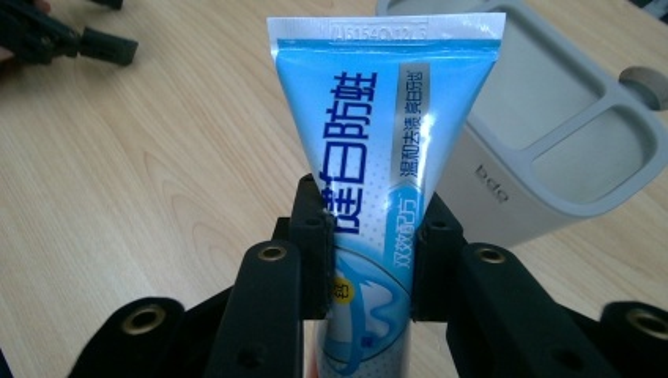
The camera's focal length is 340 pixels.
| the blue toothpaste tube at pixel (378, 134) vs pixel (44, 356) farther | Pixel (44, 356) |
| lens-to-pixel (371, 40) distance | 8.6 cm |
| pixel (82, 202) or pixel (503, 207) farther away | Pixel (82, 202) |
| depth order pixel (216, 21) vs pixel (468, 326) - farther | Pixel (216, 21) |
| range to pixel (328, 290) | 8.2 cm |
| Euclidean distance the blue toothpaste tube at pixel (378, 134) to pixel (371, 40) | 2.5 cm |
